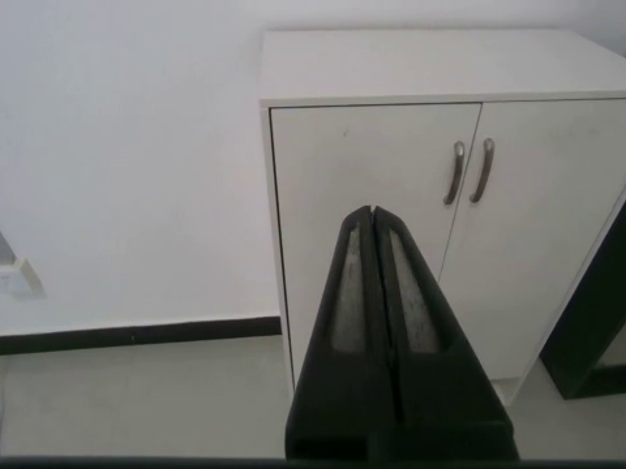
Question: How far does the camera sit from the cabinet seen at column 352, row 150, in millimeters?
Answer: 414 millimeters.

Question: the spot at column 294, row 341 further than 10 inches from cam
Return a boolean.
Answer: True

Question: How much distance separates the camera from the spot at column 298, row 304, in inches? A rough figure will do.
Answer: 22 inches.

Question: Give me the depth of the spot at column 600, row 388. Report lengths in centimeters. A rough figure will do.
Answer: 81 centimeters.

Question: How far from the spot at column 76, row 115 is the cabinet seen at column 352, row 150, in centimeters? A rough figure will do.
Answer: 44 centimeters.

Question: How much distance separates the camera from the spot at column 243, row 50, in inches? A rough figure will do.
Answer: 23 inches.

